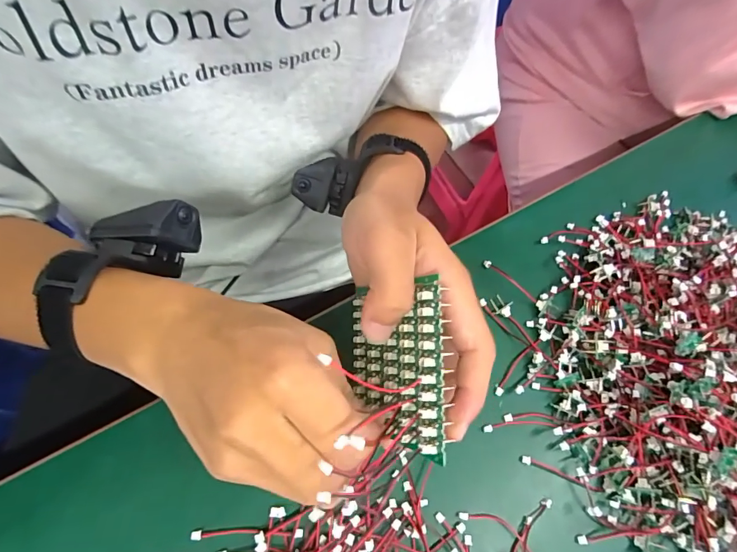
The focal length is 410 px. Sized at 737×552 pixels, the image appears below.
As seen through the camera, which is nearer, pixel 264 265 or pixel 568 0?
pixel 264 265

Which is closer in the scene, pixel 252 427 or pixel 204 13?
pixel 252 427

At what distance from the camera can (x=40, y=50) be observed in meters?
0.195

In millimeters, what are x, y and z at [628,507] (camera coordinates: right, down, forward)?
(155, 138, 242)

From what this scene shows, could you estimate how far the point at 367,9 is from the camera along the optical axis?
23.8cm

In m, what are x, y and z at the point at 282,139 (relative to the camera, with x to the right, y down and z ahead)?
(-0.061, -0.096, 0.287)

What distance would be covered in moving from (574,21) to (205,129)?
22.10 inches

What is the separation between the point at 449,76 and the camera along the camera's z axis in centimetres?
31.4

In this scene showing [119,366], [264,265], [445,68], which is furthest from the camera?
[264,265]

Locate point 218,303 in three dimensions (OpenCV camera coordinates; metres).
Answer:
(-0.074, 0.013, 0.199)

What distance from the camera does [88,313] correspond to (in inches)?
8.13

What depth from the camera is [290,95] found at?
26.8 cm

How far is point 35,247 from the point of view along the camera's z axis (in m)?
0.296

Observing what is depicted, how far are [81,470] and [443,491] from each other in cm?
20.6

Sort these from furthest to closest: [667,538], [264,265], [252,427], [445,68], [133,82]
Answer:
[264,265]
[445,68]
[667,538]
[133,82]
[252,427]

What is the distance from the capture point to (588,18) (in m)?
0.552

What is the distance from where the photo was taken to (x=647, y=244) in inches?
11.84

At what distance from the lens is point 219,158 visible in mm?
274

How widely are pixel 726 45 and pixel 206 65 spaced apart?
1.481ft

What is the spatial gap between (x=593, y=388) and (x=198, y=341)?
245 mm

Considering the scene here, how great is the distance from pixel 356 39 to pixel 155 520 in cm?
29.9

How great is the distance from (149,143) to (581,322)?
30.8cm

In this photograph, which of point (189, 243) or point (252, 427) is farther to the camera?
point (189, 243)
